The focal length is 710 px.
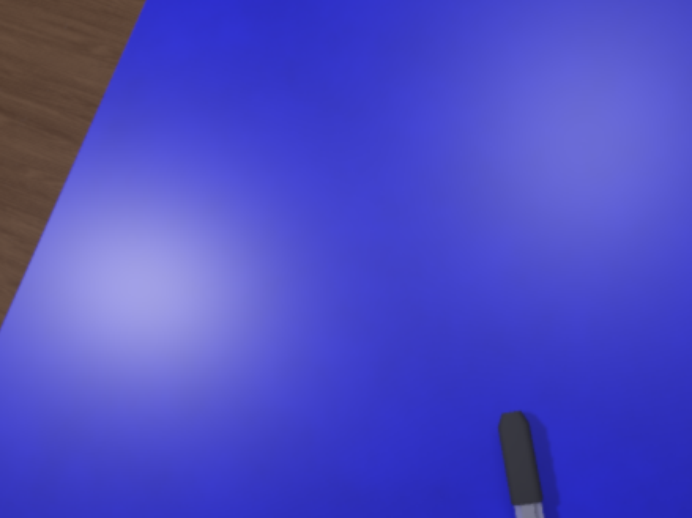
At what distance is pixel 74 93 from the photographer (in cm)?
122.3

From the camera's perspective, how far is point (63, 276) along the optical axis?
0.396 m

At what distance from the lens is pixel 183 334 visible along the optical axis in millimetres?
371

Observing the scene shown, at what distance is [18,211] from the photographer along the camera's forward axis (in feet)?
3.958

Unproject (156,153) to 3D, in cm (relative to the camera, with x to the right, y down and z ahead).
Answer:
(-10.2, -5.7, 39.5)

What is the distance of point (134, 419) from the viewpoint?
0.369 meters

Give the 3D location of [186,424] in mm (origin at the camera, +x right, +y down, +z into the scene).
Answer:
(-80, 83, 361)

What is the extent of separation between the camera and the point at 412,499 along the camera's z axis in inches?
12.80

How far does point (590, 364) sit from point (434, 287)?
0.081 meters

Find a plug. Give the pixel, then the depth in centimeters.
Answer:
(522,474), 30.2 centimeters

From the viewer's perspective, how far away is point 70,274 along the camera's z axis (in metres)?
0.395

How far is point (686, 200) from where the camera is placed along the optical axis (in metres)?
0.318

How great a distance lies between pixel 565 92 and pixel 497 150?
0.044 m
